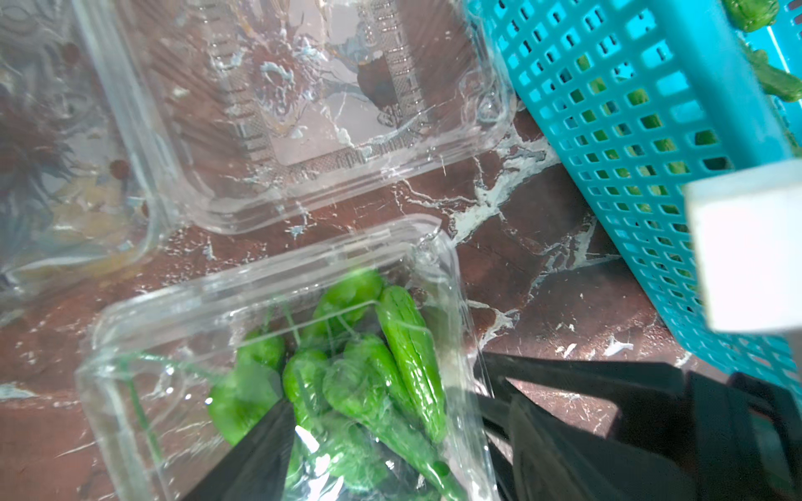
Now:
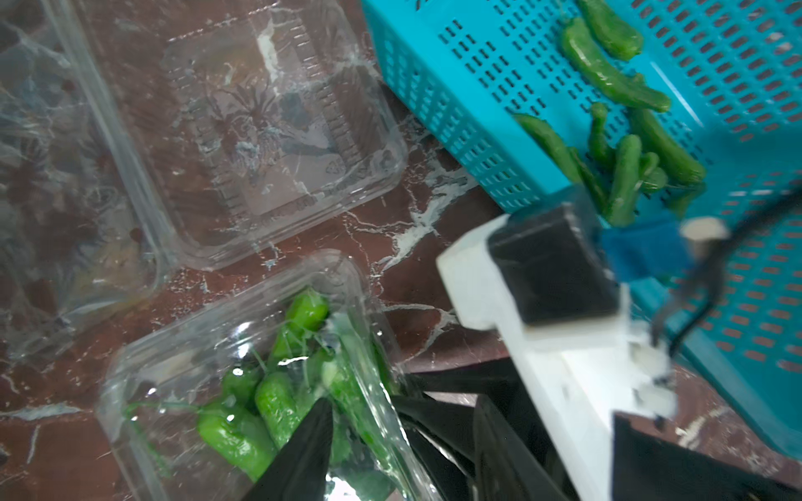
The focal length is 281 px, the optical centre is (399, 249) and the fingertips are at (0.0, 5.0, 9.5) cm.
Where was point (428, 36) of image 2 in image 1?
out of view
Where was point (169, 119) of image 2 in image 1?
[171, 13]
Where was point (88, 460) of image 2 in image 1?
[44, 458]
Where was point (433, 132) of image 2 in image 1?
[518, 87]
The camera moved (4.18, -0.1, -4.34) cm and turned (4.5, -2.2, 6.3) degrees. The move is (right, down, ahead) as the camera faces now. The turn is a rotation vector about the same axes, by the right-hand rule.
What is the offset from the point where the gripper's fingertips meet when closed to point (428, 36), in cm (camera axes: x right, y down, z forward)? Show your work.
Same point in image 1: out of view, so can't triangulate
Estimated depth ≈ 11.7 cm
Right of the camera ≈ 1.2 cm
Down from the camera ≈ -8.3 cm
Offset = (right, down, depth) - fingertips = (1.2, -8.3, 11.7) - (0.0, 5.0, 9.5) = (1.2, -13.3, 2.2) cm
Would closing now pinch that exact spot? no
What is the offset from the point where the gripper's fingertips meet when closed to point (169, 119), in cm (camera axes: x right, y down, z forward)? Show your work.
Same point in image 1: (171, 13)
Lens distortion: small
Corrected for the turn = (171, 13) rotated by (-4.5, 2.2, -6.3) degrees = (179, 78)
Disparity in y = 78 - 119 = -41 px
Pixels from centre = 78 - 249 = -171 px
Depth = (focal length * move down - pixels from centre * move ahead) / disparity = (281 * (-0.1) - (-171) * (-4.34)) / (-41) = (-28.1 - 742.14) / (-41) = -770.24 / (-41) = 18.8 cm
Right of the camera ≈ -15.5 cm
Down from the camera ≈ -8.1 cm
Offset = (right, down, depth) - fingertips = (-15.5, -8.1, 18.8) - (0.0, 5.0, 9.5) = (-15.5, -13.1, 9.3) cm
Would closing now pinch that exact spot? no
